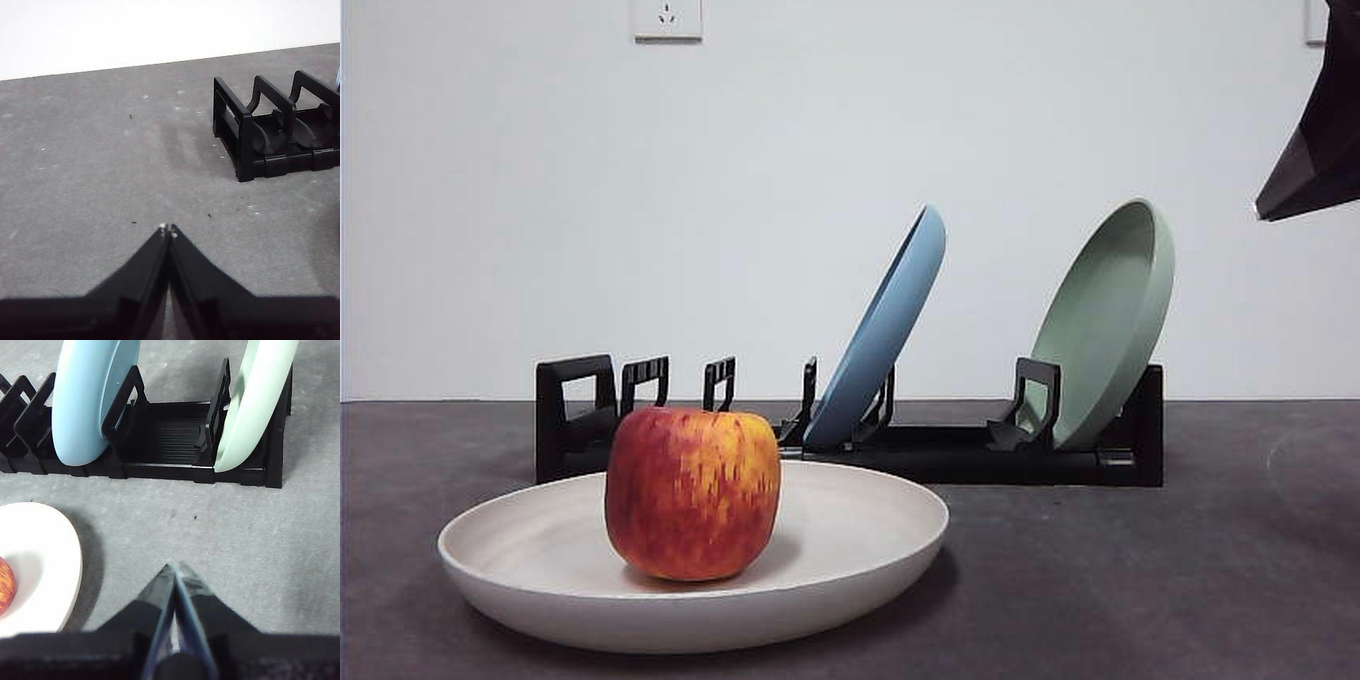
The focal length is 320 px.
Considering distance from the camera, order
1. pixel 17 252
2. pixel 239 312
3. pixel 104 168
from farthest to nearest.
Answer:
pixel 104 168
pixel 17 252
pixel 239 312

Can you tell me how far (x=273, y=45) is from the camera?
0.750 m

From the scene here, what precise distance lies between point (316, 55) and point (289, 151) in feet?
1.443

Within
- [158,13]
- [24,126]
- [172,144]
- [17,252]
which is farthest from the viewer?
[158,13]

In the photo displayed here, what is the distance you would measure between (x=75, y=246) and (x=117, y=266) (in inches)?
1.87

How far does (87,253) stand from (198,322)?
223mm

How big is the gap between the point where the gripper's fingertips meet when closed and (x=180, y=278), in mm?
41

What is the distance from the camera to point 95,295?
7.7cm

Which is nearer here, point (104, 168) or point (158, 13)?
point (104, 168)

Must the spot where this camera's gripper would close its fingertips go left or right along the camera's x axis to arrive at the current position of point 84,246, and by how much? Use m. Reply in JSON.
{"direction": "left", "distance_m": 0.075}

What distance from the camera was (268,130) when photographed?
0.411 meters

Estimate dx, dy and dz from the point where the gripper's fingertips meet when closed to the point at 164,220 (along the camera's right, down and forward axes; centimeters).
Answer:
(-0.5, 2.1, 17.2)

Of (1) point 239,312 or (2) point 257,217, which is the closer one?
(1) point 239,312

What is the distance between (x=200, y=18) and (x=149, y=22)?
4.37 inches

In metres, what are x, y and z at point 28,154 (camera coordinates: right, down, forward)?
(-0.187, -0.020, 0.427)

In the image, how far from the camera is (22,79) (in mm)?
707

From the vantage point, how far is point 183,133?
44.8cm

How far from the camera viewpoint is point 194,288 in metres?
0.082

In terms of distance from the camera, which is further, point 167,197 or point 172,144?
point 172,144

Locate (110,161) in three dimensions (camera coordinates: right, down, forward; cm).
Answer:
(-7.4, -1.0, 39.8)

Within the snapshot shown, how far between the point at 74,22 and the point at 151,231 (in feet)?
1.807

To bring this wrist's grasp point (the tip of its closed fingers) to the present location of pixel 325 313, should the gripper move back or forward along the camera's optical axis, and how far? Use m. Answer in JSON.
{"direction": "back", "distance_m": 0.079}

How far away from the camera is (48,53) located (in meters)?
0.691

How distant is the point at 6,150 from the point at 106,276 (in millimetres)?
276

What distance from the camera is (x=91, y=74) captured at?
2.274 feet

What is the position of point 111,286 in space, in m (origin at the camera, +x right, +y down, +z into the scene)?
(-0.015, 0.030, 0.083)

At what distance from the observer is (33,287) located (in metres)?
0.253
